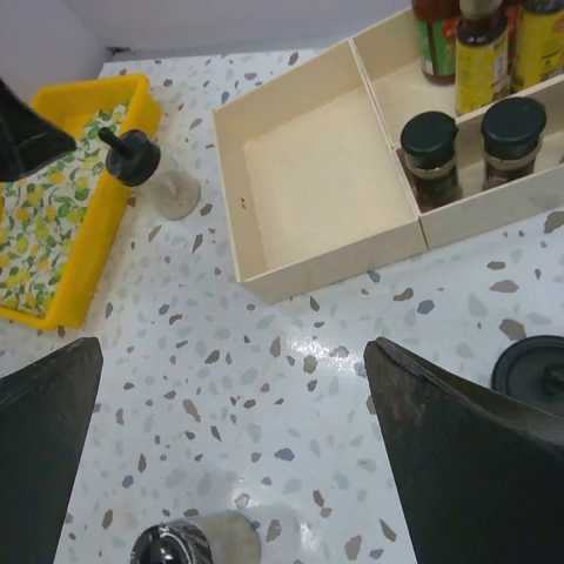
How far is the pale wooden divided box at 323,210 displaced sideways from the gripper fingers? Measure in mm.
96 millimetres right
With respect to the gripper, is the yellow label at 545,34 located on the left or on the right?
right
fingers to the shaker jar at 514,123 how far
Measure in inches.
roughly 11.8 inches
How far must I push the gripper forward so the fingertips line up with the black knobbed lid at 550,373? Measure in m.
roughly 0.037 metres
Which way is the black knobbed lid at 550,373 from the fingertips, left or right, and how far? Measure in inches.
6.5 inches right
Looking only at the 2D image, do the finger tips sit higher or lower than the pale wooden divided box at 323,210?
lower
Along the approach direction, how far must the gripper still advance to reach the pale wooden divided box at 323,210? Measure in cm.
roughly 30.1 centimetres
